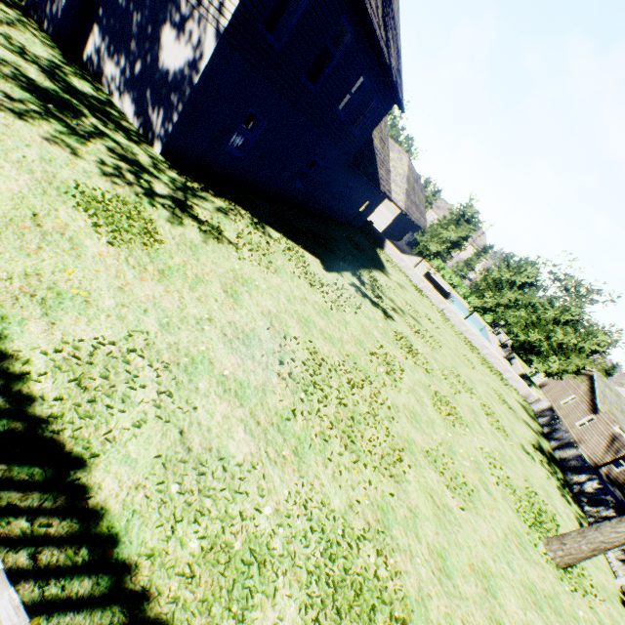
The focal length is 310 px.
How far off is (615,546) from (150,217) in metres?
14.0

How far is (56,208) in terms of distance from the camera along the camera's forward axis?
16.8 feet

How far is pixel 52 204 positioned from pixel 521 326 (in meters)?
38.6

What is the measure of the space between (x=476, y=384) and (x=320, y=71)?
16498 mm

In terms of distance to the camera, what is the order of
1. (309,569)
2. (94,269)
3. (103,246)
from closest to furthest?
(309,569) < (94,269) < (103,246)

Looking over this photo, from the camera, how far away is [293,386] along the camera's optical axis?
6160 mm

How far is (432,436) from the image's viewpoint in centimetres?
890

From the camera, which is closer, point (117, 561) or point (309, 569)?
point (117, 561)

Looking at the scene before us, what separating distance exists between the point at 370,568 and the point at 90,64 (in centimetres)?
1510

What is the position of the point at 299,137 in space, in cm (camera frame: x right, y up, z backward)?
(-54, 717, -1279)

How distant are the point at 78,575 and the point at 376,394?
22.2 ft

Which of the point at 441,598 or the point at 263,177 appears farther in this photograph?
the point at 263,177

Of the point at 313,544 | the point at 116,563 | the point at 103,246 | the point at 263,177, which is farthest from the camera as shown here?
the point at 263,177

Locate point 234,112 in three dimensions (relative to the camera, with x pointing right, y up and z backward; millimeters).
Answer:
(-2449, 6301, -9859)

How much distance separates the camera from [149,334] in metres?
4.68

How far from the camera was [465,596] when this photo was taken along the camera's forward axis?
5438 millimetres

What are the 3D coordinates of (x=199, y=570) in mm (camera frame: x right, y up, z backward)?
(-1131, -2591, -3135)

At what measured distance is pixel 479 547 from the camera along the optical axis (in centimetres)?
675

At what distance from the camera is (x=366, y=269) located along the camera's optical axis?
59.5 ft

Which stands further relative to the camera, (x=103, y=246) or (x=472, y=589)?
(x=472, y=589)

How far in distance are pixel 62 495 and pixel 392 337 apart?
1122cm

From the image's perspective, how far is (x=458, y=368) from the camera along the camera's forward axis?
1678cm

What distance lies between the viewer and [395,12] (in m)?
14.3
